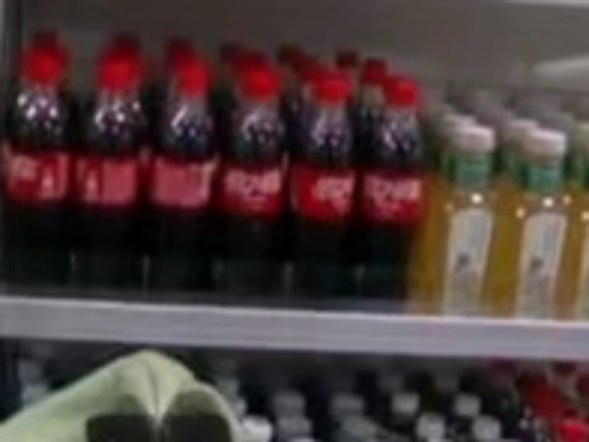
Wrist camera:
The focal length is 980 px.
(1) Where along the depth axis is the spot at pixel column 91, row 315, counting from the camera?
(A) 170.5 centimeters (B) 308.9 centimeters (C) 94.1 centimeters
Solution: C
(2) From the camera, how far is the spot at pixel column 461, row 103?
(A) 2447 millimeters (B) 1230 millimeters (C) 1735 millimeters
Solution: B
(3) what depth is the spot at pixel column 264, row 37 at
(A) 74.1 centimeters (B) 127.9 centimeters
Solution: B
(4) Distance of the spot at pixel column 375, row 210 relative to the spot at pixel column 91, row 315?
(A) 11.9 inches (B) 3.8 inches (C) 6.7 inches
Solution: A
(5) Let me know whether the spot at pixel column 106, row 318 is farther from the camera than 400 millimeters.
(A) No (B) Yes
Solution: B
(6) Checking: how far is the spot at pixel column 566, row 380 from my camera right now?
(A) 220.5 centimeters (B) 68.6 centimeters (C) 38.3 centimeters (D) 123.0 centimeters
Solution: D
